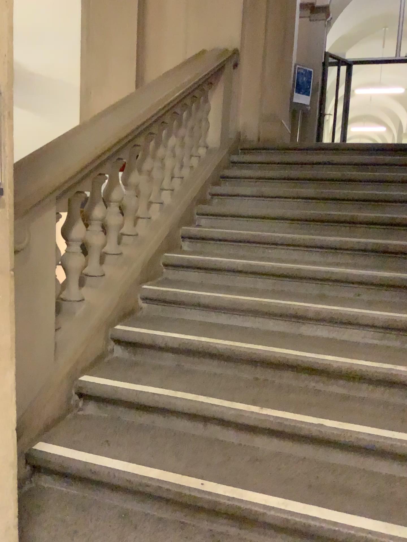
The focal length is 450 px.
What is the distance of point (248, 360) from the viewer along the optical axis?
84.6 inches

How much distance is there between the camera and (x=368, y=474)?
65.5 inches

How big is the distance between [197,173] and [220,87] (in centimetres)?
105

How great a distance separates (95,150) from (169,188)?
46.8 inches

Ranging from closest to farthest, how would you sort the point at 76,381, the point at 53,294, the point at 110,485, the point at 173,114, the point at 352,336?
the point at 110,485 → the point at 53,294 → the point at 76,381 → the point at 352,336 → the point at 173,114

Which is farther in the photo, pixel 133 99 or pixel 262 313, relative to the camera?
pixel 133 99

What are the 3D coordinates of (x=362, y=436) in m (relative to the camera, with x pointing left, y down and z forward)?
(-0.59, 0.62, 1.68)

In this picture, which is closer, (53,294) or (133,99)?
(53,294)

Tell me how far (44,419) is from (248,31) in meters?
4.11

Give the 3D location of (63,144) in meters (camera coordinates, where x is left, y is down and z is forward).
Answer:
(0.69, -0.62, 2.22)

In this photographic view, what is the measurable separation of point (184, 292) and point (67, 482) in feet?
3.79

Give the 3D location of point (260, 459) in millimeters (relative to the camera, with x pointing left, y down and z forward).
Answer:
(-216, 730, 1732)

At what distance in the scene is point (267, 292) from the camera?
2.54 meters

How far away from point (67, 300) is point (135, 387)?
0.61m

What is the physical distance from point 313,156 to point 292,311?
2.17 meters

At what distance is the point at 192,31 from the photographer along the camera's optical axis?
4.43 meters

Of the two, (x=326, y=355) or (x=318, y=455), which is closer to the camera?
(x=318, y=455)

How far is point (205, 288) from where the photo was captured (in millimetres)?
2633

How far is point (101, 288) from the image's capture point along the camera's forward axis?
2.39 m

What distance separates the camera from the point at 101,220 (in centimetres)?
245

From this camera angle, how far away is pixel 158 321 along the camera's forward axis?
2.46 metres

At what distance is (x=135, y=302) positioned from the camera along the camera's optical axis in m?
2.58

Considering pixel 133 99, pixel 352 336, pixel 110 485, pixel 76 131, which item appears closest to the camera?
pixel 110 485
